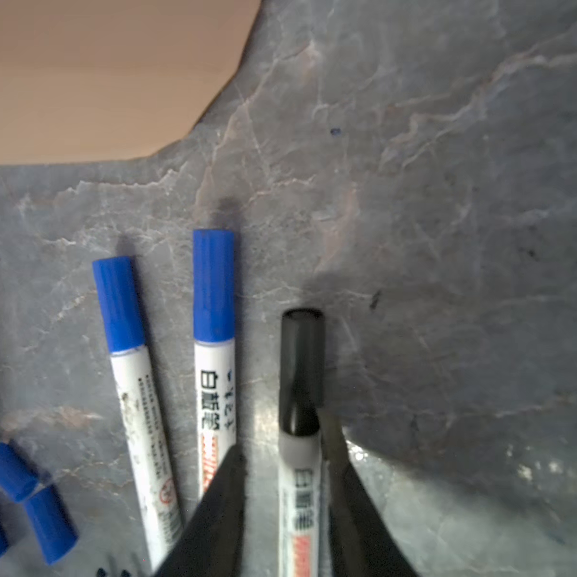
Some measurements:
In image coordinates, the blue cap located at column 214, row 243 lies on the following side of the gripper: left.
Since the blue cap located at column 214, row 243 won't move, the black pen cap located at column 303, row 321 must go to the left in the image to meet it.
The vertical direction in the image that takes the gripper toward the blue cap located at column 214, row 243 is up.
